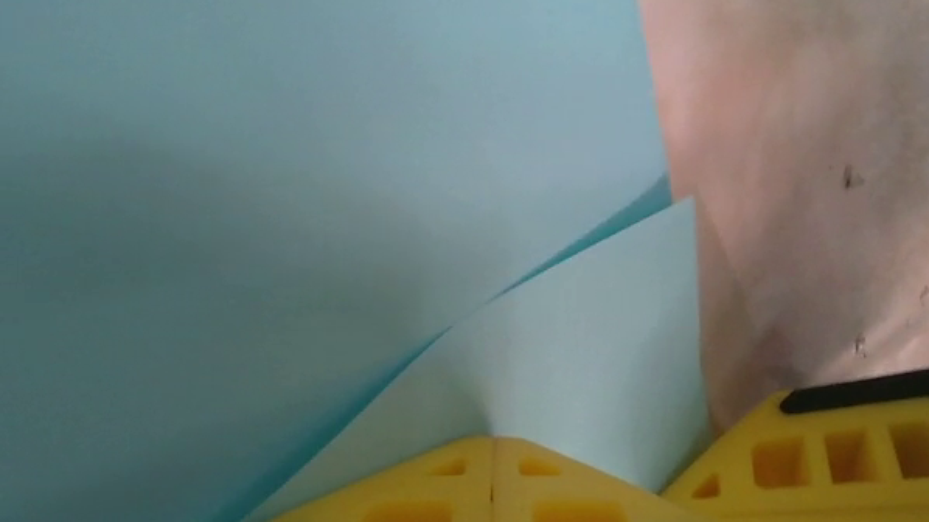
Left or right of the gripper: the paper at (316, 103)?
left
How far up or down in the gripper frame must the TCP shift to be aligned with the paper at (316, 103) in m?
0.056 up
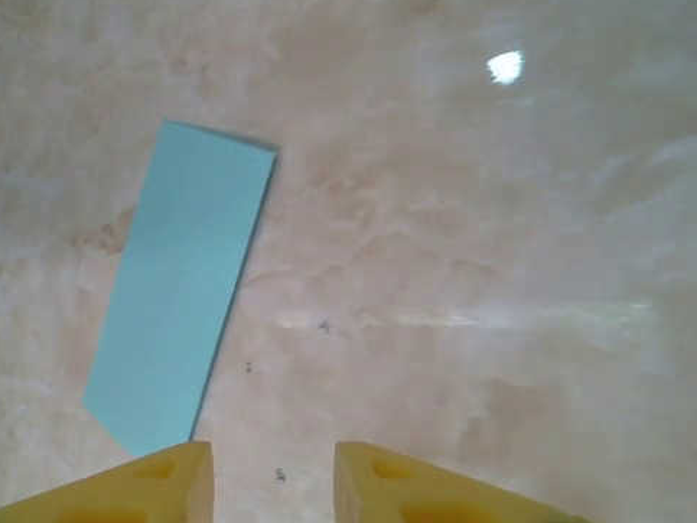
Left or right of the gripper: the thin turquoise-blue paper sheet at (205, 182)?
left
